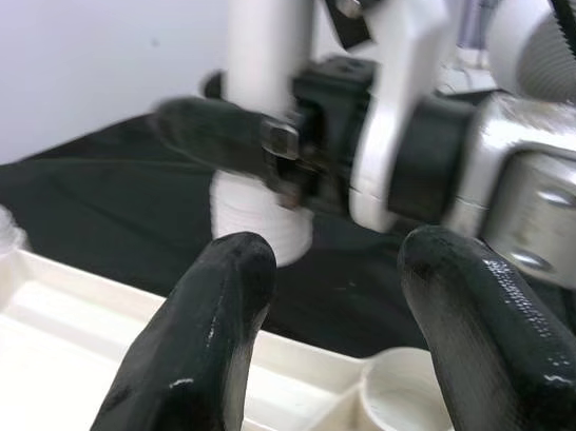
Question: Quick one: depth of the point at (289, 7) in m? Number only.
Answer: 0.158

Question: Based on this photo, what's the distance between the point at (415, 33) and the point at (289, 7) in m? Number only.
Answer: 0.050

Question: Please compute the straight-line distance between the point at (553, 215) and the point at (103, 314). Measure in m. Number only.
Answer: 0.272

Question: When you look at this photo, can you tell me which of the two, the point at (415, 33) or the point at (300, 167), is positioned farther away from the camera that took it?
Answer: point at (300, 167)

